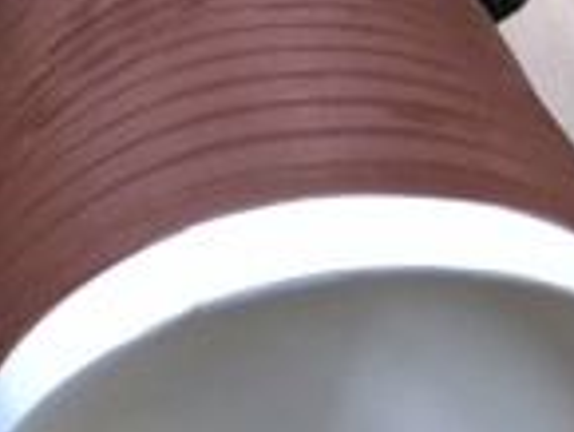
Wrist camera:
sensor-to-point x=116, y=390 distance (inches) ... 2.5
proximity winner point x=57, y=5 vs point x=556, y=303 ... point x=556, y=303
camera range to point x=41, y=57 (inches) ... 3.2
